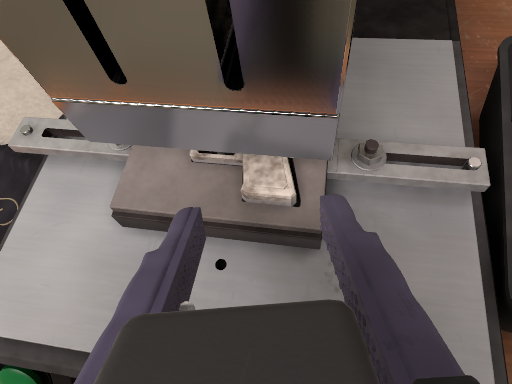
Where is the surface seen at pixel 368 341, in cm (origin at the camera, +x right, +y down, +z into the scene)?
(2.7, 3.6, 9.0)

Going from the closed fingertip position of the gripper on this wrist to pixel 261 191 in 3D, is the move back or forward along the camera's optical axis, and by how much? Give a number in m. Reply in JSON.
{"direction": "forward", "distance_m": 0.073}

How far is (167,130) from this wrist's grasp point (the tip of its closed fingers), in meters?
0.065

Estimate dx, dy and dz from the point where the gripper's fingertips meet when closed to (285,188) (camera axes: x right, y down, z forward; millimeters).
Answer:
(17, -14, 72)

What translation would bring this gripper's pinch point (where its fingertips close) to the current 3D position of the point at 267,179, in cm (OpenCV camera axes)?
(0.5, -2.0, 7.5)

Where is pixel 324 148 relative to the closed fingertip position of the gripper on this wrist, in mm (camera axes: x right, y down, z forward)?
(30, -33, 9)

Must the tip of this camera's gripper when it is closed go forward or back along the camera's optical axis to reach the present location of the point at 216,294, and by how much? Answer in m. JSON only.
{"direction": "forward", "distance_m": 0.082}

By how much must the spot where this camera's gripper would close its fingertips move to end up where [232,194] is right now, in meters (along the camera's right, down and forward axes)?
(-0.019, -0.010, 0.087)

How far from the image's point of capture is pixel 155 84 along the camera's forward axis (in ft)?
0.506

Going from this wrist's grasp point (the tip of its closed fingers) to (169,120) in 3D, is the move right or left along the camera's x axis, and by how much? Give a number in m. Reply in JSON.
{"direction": "left", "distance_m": 0.044}

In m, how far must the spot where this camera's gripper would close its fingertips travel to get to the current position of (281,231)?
0.081

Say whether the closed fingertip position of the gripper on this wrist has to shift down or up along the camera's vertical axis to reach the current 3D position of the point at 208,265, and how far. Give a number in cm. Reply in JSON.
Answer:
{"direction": "down", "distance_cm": 4.0}

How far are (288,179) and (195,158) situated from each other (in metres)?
0.072

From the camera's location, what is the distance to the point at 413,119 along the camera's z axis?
303 millimetres

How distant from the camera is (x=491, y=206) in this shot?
0.300m

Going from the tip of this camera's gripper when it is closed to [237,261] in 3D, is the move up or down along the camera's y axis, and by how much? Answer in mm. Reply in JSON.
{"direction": "down", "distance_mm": 37}

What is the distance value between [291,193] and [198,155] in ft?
0.245

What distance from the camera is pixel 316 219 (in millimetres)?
240

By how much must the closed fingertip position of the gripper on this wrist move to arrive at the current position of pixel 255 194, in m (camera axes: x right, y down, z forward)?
(-0.003, -0.010, 0.074)

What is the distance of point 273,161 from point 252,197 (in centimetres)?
2.8
